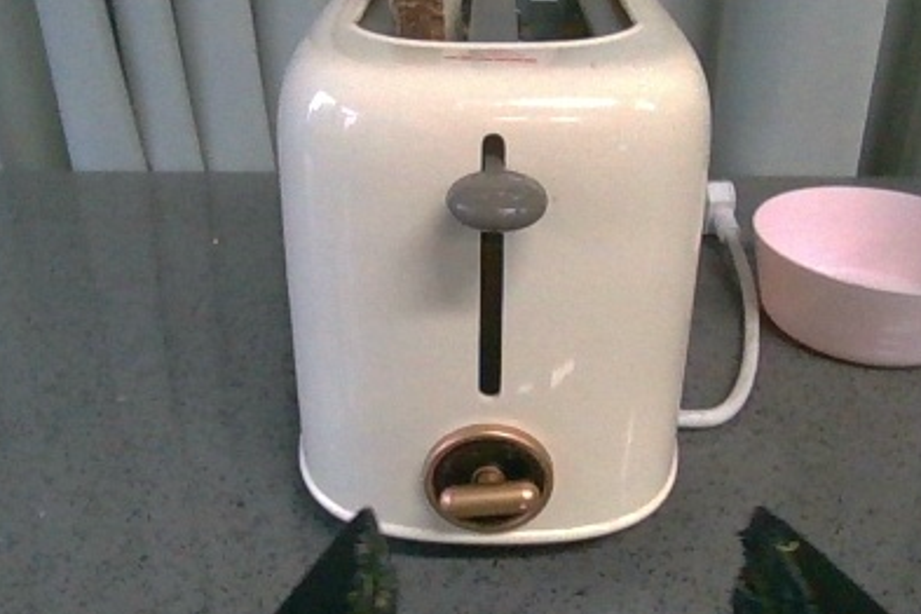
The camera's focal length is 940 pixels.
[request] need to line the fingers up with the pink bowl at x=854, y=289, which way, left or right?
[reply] Right, judging by the image.
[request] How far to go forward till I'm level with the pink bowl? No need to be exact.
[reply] 267 millimetres along the approach axis.
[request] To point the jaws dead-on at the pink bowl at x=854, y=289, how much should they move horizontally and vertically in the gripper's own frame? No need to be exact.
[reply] It's 156 millimetres right and 112 millimetres down in the gripper's frame.
